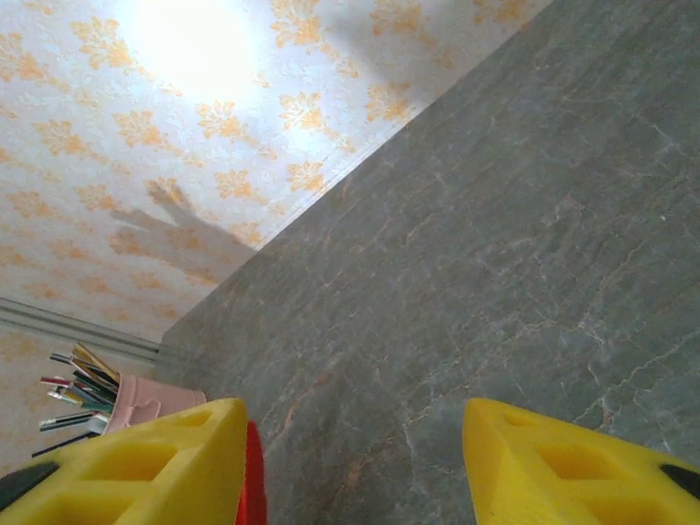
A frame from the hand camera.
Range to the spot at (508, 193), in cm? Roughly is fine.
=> Relative to the camera, the spot at (508, 193) sits at a depth of 33 cm.
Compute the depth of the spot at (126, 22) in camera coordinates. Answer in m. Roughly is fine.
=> Along the camera's viewing axis, the spot at (126, 22) is 0.39 m out.
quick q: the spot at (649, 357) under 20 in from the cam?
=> yes
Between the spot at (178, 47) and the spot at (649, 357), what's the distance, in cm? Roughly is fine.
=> The vector from the spot at (178, 47) to the spot at (649, 357) has a length of 45 cm.
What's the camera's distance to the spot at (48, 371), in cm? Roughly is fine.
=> The spot at (48, 371) has a depth from the camera of 75 cm.
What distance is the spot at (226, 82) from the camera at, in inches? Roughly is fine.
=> The spot at (226, 82) is at a depth of 17 in.
